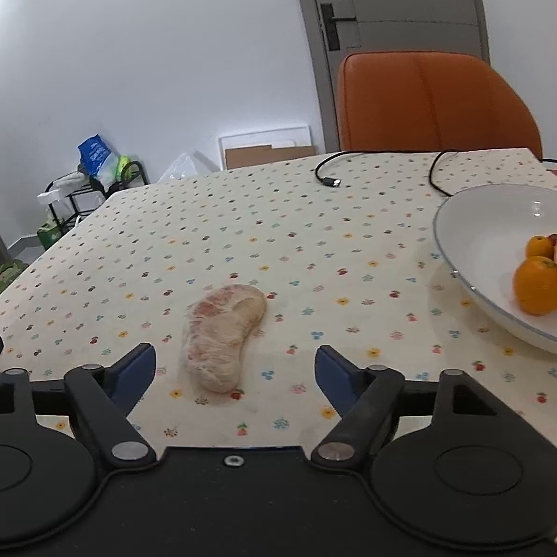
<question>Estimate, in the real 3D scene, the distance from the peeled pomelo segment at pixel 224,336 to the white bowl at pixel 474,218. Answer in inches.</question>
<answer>Around 8.9 inches.</answer>
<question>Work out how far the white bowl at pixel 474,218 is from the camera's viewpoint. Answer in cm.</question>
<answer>Around 24.4 centimetres.</answer>
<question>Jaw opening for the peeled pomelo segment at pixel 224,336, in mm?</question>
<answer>Around 39 millimetres.</answer>
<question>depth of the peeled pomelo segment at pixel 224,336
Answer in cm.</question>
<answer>Around 21.9 centimetres.</answer>
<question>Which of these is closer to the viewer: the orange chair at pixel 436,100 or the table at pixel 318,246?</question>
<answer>The table.</answer>
